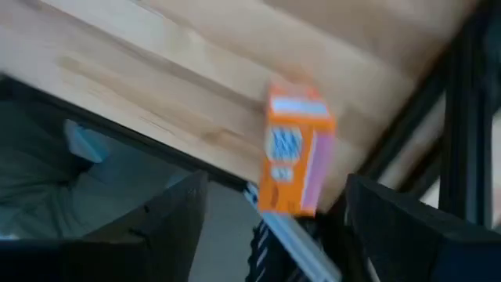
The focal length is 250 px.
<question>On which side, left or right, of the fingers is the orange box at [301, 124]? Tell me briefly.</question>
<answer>To grasp the orange box at [301, 124], the jaws have to slide right.</answer>
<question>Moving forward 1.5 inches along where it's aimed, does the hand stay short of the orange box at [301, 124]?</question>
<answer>yes</answer>
